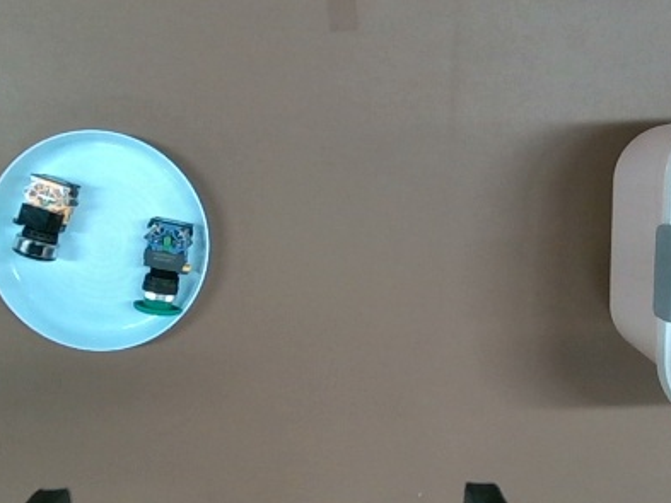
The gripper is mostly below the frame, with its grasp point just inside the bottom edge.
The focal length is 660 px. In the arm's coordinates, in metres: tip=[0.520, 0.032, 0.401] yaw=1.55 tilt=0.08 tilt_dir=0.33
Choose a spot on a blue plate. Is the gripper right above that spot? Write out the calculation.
Blue plate: pixel (75, 300)
Going straight down, the gripper lands at: (289, 243)
Gap right in the picture ≈ -0.184 m
Gap up in the picture ≈ -0.045 m
Picture right, in the arm's axes = (cos(yaw), sin(yaw)) = (cos(1.55), sin(1.55)) = (0.021, 1.000)
Picture up, in the arm's axes = (-sin(yaw), cos(yaw)) = (-1.000, 0.021)
Move = gap right * picture right + gap up * picture up = -0.184 * (0.021, 1.000) + (-0.045) * (-1.000, 0.021) = (0.041, -0.185) m
Goal = tip + move = (0.520, 0.032) + (0.041, -0.185) = (0.561, -0.153) m
Distance to move = sqrt(0.041^2 + (-0.185)^2) = 0.189 m
Lined up (within 0.02 m)? 0.189 >= 0.02, so no
